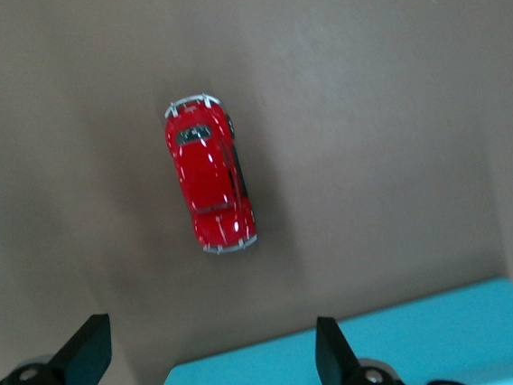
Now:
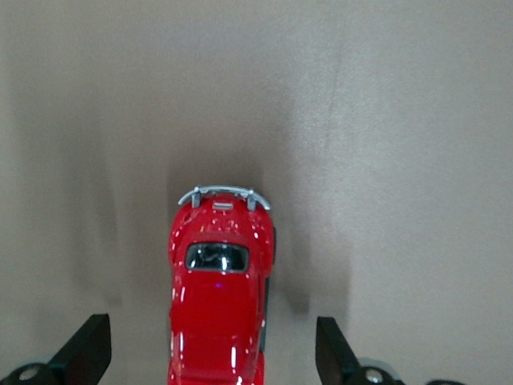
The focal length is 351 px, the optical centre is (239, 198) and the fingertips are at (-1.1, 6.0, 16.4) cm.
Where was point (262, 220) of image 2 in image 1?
[214, 108]
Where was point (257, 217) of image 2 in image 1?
[211, 107]
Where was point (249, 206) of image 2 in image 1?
[206, 104]
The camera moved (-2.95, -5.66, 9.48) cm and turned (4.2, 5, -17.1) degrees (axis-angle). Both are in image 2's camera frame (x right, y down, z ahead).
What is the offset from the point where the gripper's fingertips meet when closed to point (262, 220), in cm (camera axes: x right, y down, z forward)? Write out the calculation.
Same point in image 1: (214, 108)
Lens distortion: small
Without the rotation = (214, 108) rotated by (-4.2, -5, 17.1) degrees = (208, 126)
Disparity in y = 126 - 220 = -94 px
Pixels from centre = 126 - 198 = -72 px
Depth = (focal length * move down - pixels from centre * move ahead) / disparity = (351 * (-5.66) - (-72) * 9.48) / (-94) = (-1986.66 - (-682.56)) / (-94) = -1304.1 / (-94) = 13.9 cm
Right of the camera = (x - centre x) * depth / focal length = (262 - 239) * 13.9 / 351 = 0.9 cm
Down from the camera = (y - centre y) * depth / focal length = (220 - 198) * 13.9 / 351 = 0.9 cm
Offset = (right, down, depth) - fingertips = (0.9, 0.9, 13.9) - (-1.1, 6.0, 16.4) = (2.0, -5.1, -2.5) cm
Would the fingertips close on that exact spot? no
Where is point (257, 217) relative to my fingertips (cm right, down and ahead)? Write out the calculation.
Same point in image 1: (211, 107)
Lens distortion: small
Without the rotation = (211, 107) rotated by (-4.2, -5, 17.1) degrees = (205, 124)
Disparity in y = 124 - 217 = -93 px
Pixels from centre = 124 - 198 = -74 px
Depth = (focal length * move down - pixels from centre * move ahead) / disparity = (351 * (-5.66) - (-74) * 9.48) / (-93) = (-1986.66 - (-701.52)) / (-93) = -1285.14 / (-93) = 13.8 cm
Right of the camera = (x - centre x) * depth / focal length = (257 - 239) * 13.8 / 351 = 0.7 cm
Down from the camera = (y - centre y) * depth / focal length = (217 - 198) * 13.8 / 351 = 0.7 cm
Offset = (right, down, depth) - fingertips = (0.7, 0.7, 13.8) - (-1.1, 6.0, 16.4) = (1.8, -5.3, -2.6) cm
Would the fingertips close on that exact spot? no
